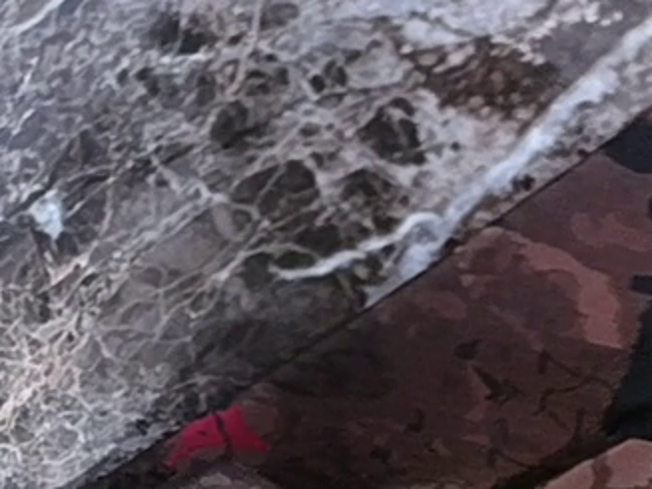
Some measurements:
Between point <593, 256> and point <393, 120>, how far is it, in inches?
Looks like 1.4 in.
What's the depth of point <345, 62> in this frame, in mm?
101 mm from the camera.
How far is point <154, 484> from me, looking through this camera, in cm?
About 12.2 cm.
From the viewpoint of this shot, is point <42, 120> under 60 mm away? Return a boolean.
false
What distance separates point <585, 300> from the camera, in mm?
Roughly 92 mm.
